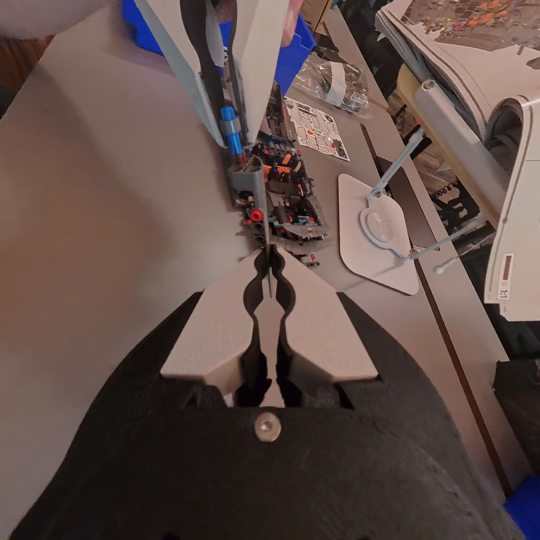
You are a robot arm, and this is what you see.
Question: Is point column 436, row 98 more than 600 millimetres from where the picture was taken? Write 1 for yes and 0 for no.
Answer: 0

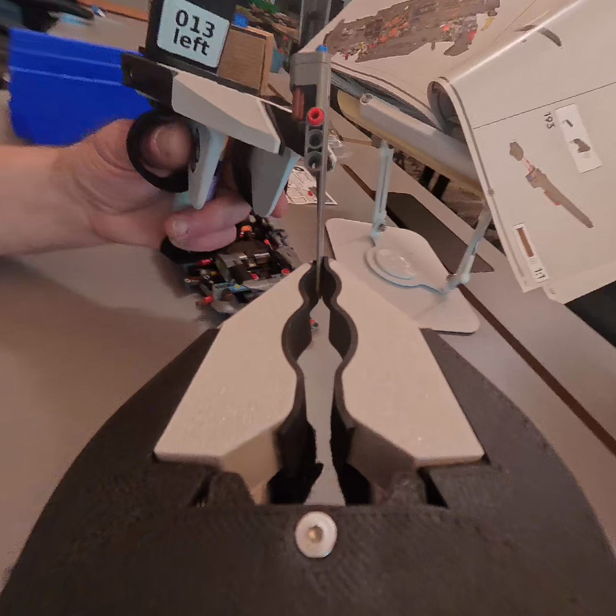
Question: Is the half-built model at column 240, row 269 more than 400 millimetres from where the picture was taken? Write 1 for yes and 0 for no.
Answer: 0

